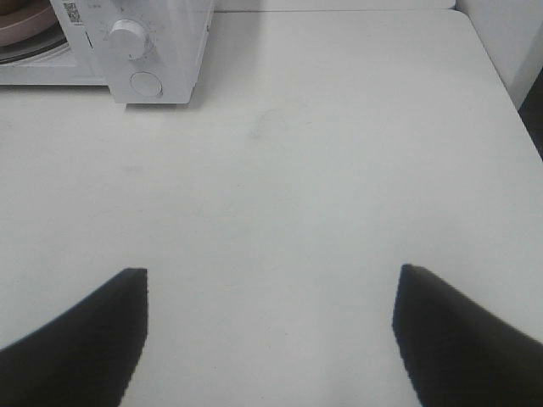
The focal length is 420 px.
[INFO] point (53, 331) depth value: 83 mm
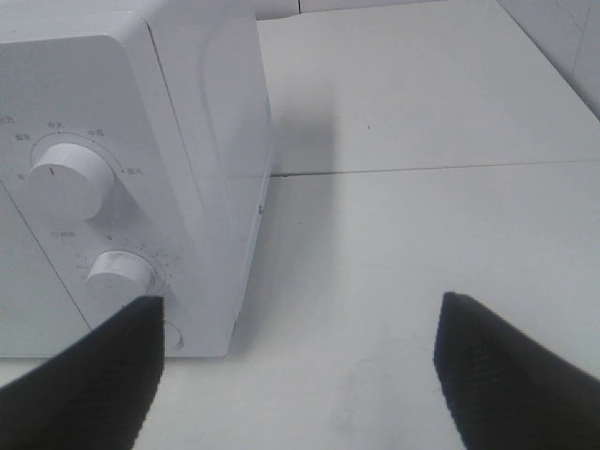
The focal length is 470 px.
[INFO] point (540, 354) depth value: 88 mm
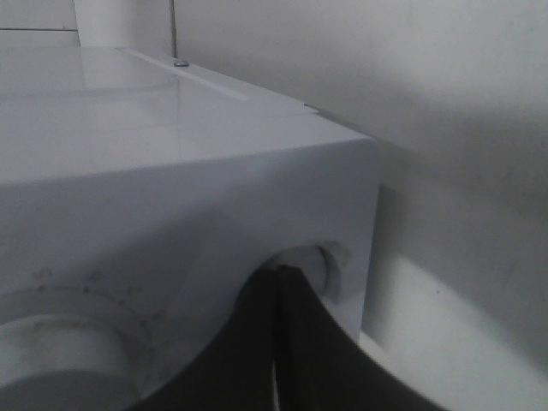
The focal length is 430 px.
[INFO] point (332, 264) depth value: 122 mm
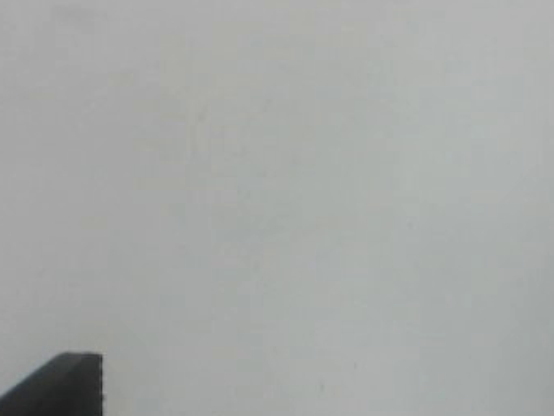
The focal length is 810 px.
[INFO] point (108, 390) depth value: 361 mm
